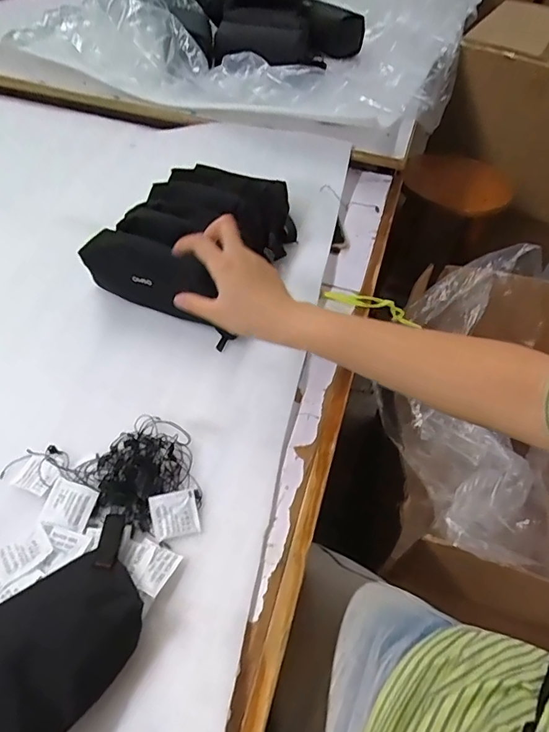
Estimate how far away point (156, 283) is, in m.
0.560
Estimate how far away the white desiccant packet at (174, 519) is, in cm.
43.1
